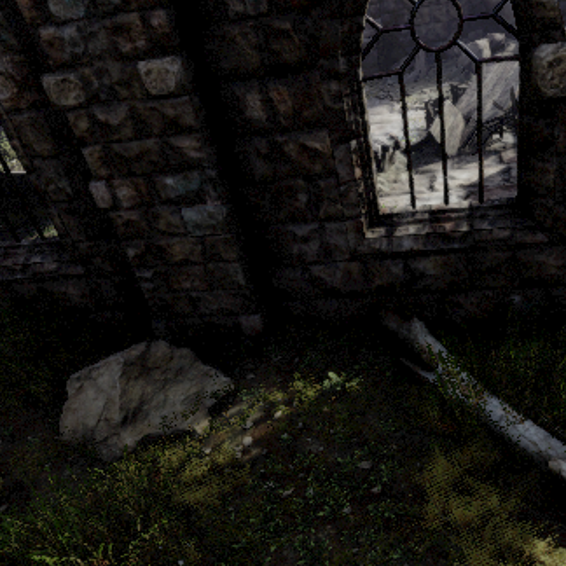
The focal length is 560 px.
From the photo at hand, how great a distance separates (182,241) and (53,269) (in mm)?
2064

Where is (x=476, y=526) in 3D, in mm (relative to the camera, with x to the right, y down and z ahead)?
(1401, 1771, 3677)

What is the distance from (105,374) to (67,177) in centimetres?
219

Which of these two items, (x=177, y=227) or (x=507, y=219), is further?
(x=177, y=227)

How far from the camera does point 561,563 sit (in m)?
3.35

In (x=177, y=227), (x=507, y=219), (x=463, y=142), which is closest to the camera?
(x=507, y=219)

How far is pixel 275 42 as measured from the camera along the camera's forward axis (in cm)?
543

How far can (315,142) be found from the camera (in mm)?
5757

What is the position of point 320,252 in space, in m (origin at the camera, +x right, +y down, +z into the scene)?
(0.46, -0.29, 6.32)

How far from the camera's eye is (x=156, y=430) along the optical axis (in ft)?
18.5

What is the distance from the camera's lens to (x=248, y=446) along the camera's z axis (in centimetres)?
528

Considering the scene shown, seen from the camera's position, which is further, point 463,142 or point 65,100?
point 463,142

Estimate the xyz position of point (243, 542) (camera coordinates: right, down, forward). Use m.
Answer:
(-0.31, 2.10, 4.31)

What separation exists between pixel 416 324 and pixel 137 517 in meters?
3.35

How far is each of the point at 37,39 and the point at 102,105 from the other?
68cm

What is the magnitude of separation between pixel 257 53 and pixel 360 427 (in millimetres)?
3520

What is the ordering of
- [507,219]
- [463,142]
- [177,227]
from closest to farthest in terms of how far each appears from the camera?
[507,219]
[177,227]
[463,142]

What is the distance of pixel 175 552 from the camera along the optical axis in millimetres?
4455

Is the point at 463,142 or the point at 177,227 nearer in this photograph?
the point at 177,227

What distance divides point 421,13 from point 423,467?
16.6 metres

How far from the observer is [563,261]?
18.6 feet

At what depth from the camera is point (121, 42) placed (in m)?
5.46

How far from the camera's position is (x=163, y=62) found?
5375 mm
